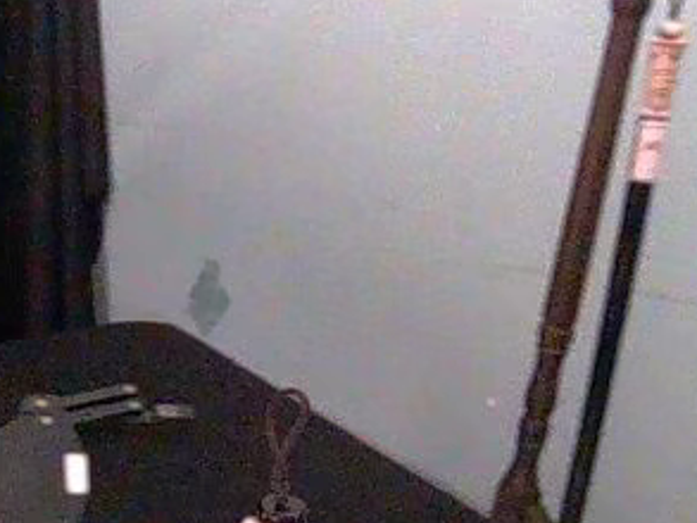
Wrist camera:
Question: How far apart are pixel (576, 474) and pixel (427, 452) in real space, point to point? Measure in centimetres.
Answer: about 32.1 centimetres

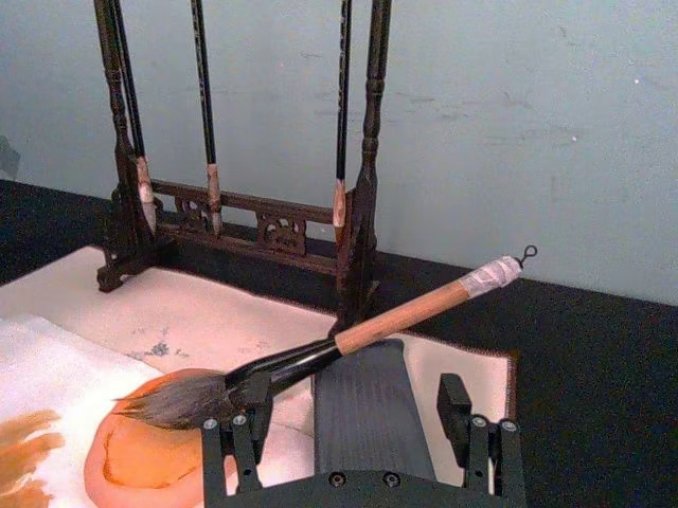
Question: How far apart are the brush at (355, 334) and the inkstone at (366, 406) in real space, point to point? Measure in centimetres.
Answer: about 4.2 centimetres

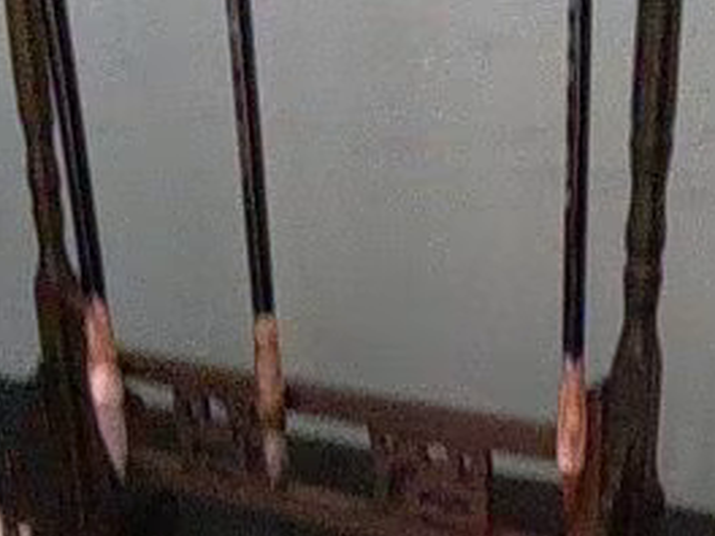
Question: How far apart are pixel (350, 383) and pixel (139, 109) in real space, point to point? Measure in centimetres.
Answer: about 19.4 centimetres

